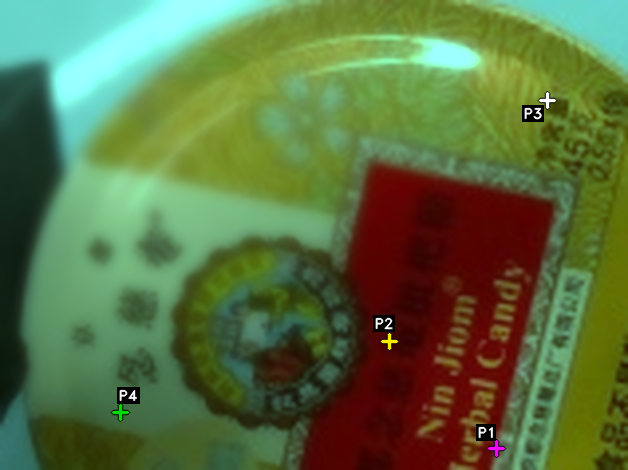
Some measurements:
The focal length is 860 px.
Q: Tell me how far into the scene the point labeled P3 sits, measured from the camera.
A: roughly 7.2 cm
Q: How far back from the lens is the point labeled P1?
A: roughly 7.5 cm
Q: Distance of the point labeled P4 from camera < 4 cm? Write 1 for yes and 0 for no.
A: 0
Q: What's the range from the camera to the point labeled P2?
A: roughly 7.4 cm
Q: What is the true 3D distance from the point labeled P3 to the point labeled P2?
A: roughly 2.4 cm
